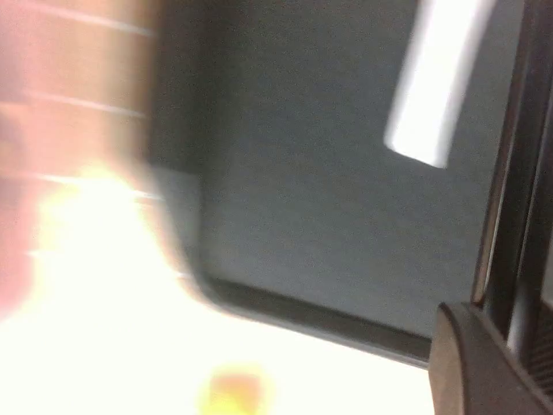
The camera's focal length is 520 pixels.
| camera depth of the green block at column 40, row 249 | not visible |
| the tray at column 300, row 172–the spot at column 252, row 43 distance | 2.9 in |
